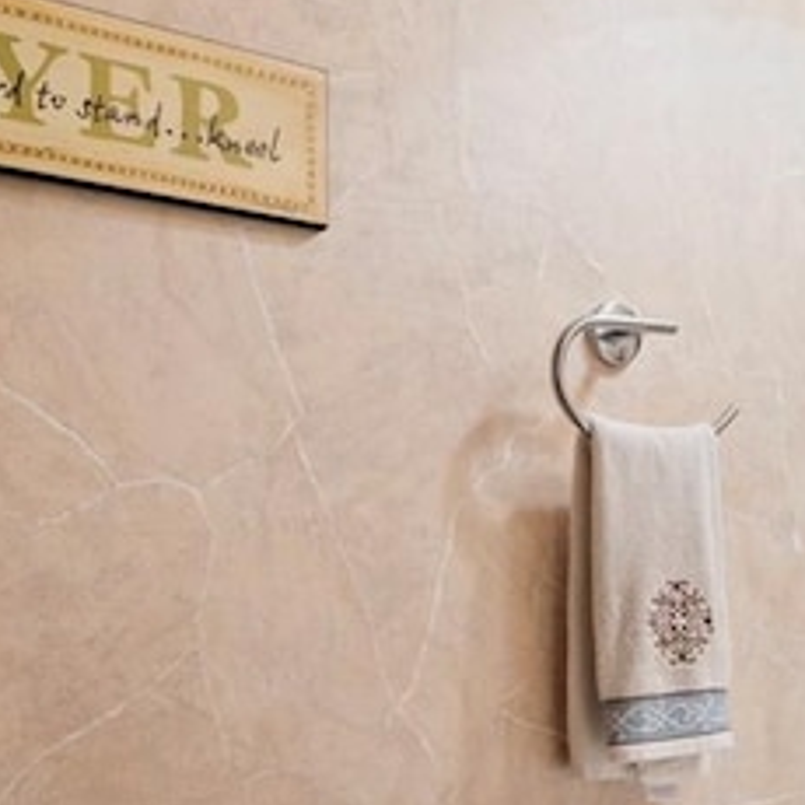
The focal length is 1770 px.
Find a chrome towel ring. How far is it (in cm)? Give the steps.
Position in the image: (610, 351)
Opposite edges: (558, 341), (736, 407)
Size in pixels = sqrt((736 - 558)^2 + (407 - 341)^2) = 190 px
Physical size: about 17.9 cm
Depth = focal length * physical size / size in pixels = 1770 * 17.9 / 190 = 166.8 cm
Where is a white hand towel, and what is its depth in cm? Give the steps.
Position in the image: (645, 603)
Opposite edges: (645, 789), (649, 428)
Size in pixels = sqrt((649 - 645)^2 + (789 - 428)^2) = 361 px
Physical size: about 33.1 cm
Depth = focal length * physical size / size in pixels = 1770 * 33.1 / 361 = 162.3 cm
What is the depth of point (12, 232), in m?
1.33
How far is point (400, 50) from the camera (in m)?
1.54
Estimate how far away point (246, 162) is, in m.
1.44
